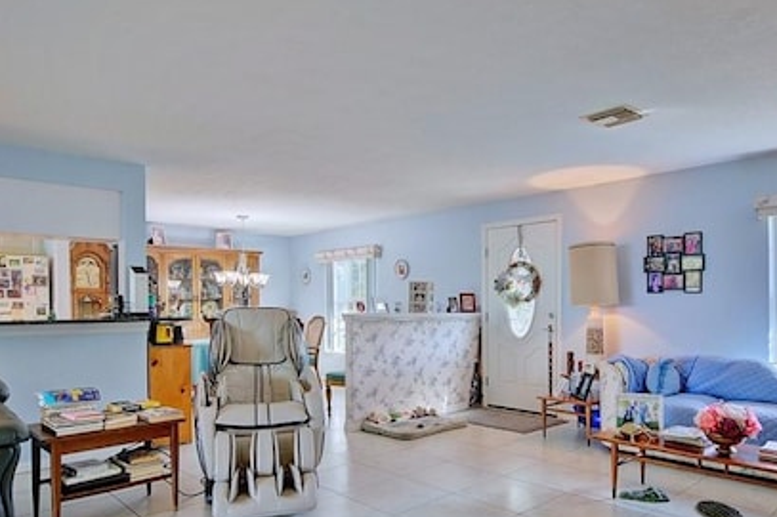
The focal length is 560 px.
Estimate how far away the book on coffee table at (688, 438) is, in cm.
324.1
